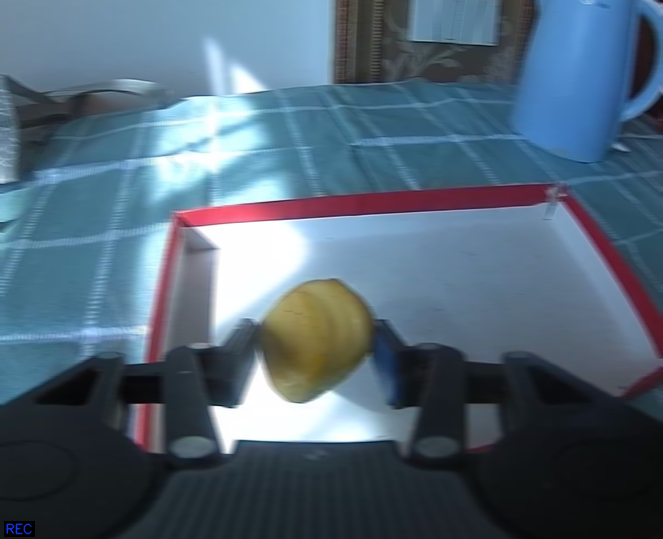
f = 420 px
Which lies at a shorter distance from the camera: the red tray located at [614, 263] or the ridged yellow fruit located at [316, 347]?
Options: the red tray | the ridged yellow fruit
the ridged yellow fruit
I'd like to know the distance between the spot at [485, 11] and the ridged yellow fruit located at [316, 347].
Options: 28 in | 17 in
28 in
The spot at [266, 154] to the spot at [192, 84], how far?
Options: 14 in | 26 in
14 in
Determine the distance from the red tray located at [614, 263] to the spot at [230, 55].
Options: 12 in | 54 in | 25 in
25 in
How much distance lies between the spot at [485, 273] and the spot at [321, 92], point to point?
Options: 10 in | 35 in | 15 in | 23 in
15 in
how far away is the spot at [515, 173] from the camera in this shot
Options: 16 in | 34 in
16 in
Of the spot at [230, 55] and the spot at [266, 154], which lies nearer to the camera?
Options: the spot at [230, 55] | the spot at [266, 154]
the spot at [266, 154]
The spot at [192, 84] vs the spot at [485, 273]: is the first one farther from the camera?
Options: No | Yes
Yes
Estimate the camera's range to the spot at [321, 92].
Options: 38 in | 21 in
21 in
